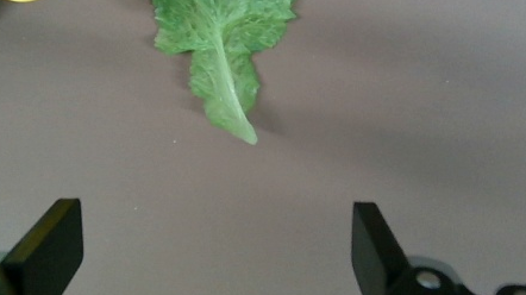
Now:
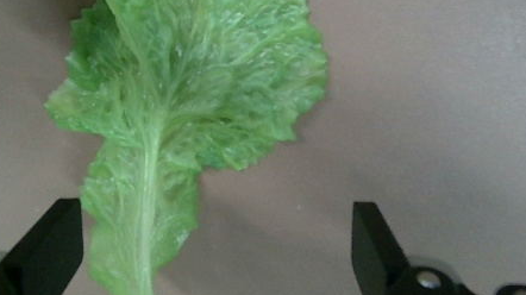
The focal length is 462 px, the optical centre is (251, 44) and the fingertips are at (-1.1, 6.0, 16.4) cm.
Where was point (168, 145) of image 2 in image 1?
[227, 44]
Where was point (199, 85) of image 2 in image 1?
[232, 3]
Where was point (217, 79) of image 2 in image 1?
out of view
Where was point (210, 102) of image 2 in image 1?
[241, 10]
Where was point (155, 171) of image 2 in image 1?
[226, 59]
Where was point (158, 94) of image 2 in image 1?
[213, 16]
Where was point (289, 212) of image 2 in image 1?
[309, 62]
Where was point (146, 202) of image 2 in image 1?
[227, 75]
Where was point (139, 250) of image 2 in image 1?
[233, 101]
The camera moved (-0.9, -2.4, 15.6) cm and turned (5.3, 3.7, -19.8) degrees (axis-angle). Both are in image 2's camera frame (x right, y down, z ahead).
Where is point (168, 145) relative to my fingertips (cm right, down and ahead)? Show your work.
Match in image 1: (227, 44)
Lens distortion: small
Without the rotation = (227, 44) rotated by (-5.3, -3.7, 19.8) degrees = (191, 73)
Parallax in y = 73 - 145 = -72 px
Pixels from centre = 73 - 44 = 29 px
Depth = (focal length · move down - pixels from centre · move ahead) / parallax = (462 · (-2.4) - 29 · 15.6) / (-72) = (-1108.8 - 452.4) / (-72) = -1561.2 / (-72) = 21.7 cm
Right of the camera = (x - centre x) · depth / focal length = (168 - 251) · 21.7 / 462 = -3.9 cm
Down from the camera = (y - centre y) · depth / focal length = (145 - 44) · 21.7 / 462 = 4.7 cm
Offset = (right, down, depth) - fingertips = (-3.9, 4.7, 21.7) - (-1.1, 6.0, 16.4) = (-2.8, -1.3, 5.3) cm
If I closed now, would that point be between the fingertips? no
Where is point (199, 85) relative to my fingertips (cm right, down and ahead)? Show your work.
Match in image 1: (232, 3)
Lens distortion: small
Without the rotation = (232, 3) rotated by (-5.3, -3.7, 19.8) degrees = (210, 36)
Parallax in y = 36 - 85 = -49 px
Pixels from centre = 36 - 44 = -8 px
Depth = (focal length · move down - pixels from centre · move ahead) / parallax = (462 · (-2.4) - (-8) · 15.6) / (-49) = (-1108.8 - (-124.8)) / (-49) = -984 / (-49) = 20.1 cm
Right of the camera = (x - centre x) · depth / focal length = (199 - 251) · 20.1 / 462 = -2.3 cm
Down from the camera = (y - centre y) · depth / focal length = (85 - 44) · 20.1 / 462 = 1.8 cm
Offset = (right, down, depth) - fingertips = (-2.3, 1.8, 20.1) - (-1.1, 6.0, 16.4) = (-1.2, -4.2, 3.7) cm
If I closed now, would that point be between the fingertips? no
